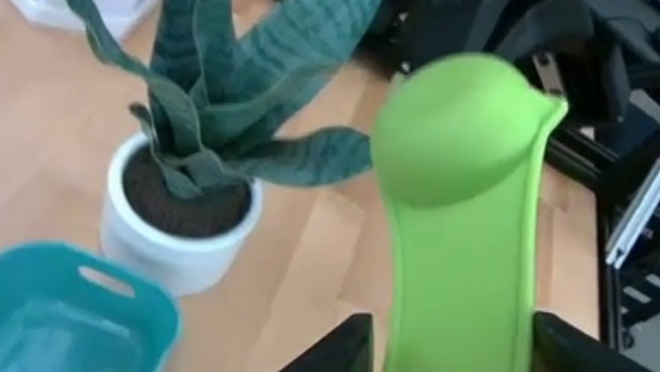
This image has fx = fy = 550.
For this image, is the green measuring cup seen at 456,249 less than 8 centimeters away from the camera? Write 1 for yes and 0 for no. 0
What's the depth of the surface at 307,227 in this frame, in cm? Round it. 49 centimeters
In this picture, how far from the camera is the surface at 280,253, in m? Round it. 0.46 meters
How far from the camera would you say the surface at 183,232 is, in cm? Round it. 36 centimeters
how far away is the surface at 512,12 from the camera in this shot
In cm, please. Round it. 23 centimeters
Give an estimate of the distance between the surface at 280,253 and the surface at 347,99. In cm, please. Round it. 21 centimeters
